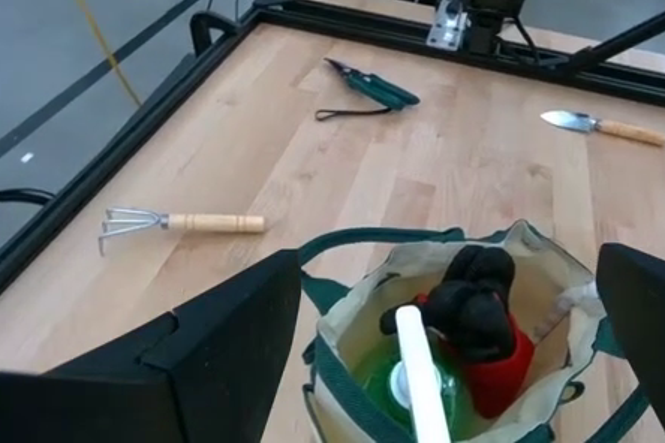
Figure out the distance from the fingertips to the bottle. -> It's 20.3 centimetres.
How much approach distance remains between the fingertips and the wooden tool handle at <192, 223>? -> 33.8 centimetres more.
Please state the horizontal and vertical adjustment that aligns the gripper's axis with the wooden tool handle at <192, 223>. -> Move the gripper 21.8 centimetres left and 15.1 centimetres down.
